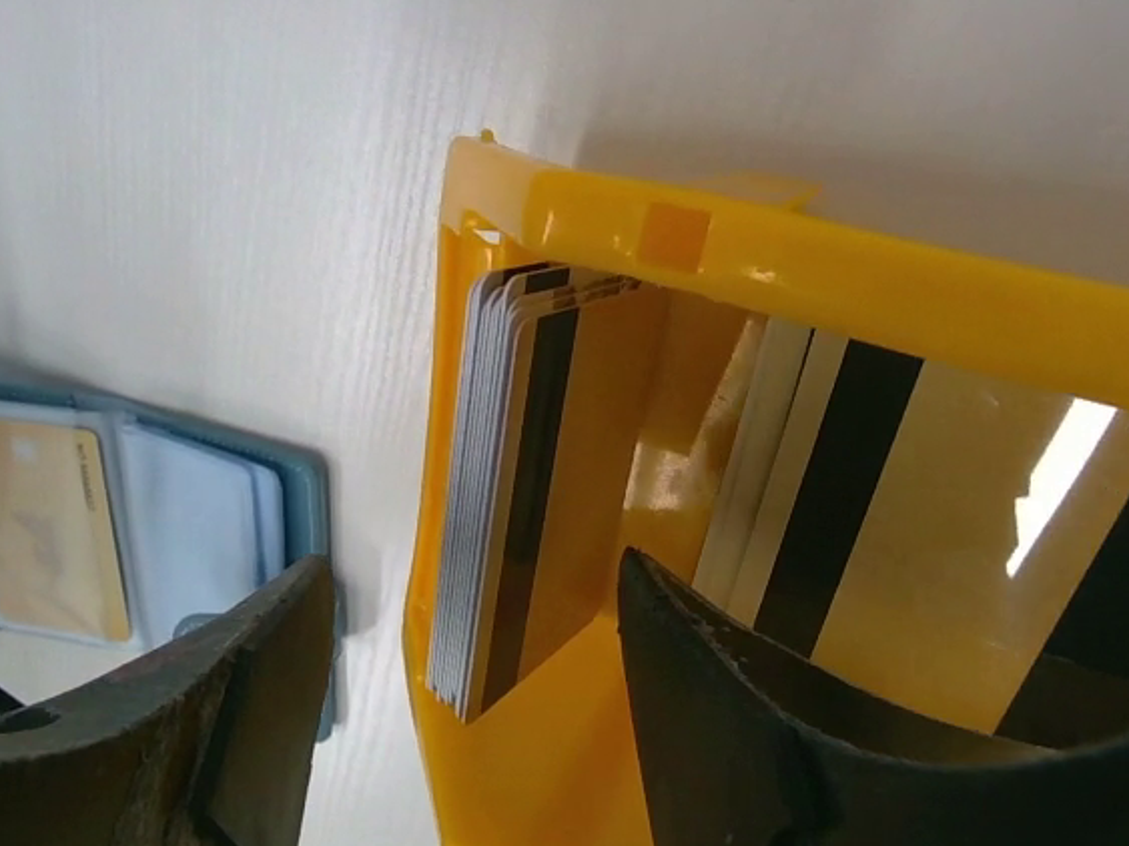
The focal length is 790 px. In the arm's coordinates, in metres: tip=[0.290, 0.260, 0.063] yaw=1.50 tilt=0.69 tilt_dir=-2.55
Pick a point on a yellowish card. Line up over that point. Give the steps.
Yellowish card: at (31, 478)
Spot straight below the gripper: (477, 570)
Gap right in the picture: about -0.166 m
Gap up in the picture: about -0.018 m (as if seen from straight overhead; perspective puts the point's pixel above the landing spot)
Picture right, in the arm's axes = (cos(yaw), sin(yaw)) = (cos(1.50), sin(1.50)) = (0.071, 0.997)
Picture up, in the arm's axes = (-sin(yaw), cos(yaw)) = (-0.997, 0.071)
Move = gap right * picture right + gap up * picture up = -0.166 * (0.071, 0.997) + (-0.018) * (-0.997, 0.071) = (0.006, -0.167) m
Goal = tip + move = (0.290, 0.260) + (0.006, -0.167) = (0.296, 0.093) m
Distance to move = sqrt(0.006^2 + (-0.167)^2) = 0.167 m
Lined up to begin with (within 0.02 m)? 0.167 >= 0.02, so no
